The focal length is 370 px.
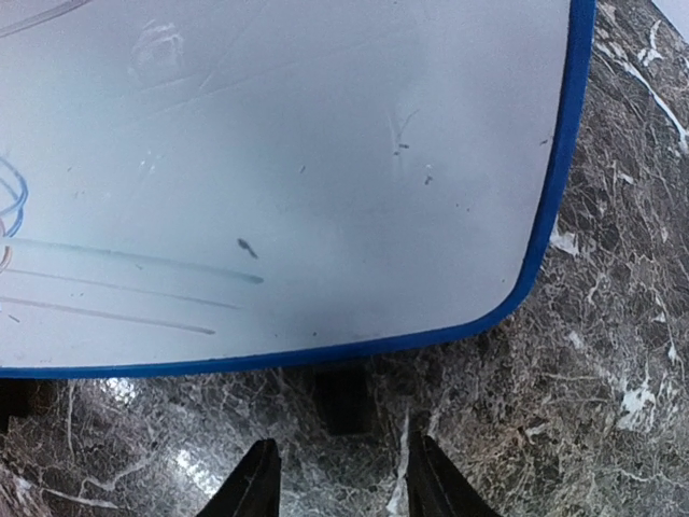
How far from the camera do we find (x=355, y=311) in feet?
0.297

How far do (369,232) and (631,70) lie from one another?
7.99 inches

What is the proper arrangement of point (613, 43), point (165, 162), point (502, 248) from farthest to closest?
1. point (613, 43)
2. point (502, 248)
3. point (165, 162)

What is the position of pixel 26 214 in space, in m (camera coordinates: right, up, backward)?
(-0.069, 0.010, -0.062)

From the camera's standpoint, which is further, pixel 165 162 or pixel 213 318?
pixel 213 318

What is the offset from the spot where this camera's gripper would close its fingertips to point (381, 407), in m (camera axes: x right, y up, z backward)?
(0.014, 0.001, -0.032)

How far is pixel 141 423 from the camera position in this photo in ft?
0.396

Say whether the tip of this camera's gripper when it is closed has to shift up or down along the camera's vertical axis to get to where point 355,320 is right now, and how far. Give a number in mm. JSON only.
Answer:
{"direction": "up", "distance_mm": 39}

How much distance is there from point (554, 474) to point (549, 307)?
7.6cm

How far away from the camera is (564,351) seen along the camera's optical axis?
0.128 meters

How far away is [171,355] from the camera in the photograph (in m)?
0.096

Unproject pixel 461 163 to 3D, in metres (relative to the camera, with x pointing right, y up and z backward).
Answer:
(0.024, 0.019, -0.067)

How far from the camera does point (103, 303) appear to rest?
3.18 inches

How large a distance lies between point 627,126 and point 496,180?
0.477 ft

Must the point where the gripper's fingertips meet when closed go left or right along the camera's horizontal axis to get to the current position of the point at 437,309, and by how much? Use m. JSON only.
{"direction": "right", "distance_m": 0.024}

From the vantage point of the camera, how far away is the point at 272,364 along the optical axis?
0.101 m

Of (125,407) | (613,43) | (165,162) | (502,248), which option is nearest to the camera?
(165,162)

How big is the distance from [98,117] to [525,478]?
0.183 metres

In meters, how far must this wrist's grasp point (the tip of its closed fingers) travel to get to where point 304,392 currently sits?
0.035

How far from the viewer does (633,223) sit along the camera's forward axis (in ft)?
0.440

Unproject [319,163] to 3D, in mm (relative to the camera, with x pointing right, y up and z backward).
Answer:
(-3, 17, -64)

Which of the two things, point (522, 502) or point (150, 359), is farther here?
point (522, 502)

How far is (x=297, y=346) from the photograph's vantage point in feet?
0.319

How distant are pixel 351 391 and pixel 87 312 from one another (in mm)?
89

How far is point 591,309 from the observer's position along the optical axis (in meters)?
0.130

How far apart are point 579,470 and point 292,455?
0.422 feet

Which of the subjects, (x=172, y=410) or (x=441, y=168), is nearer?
(x=441, y=168)
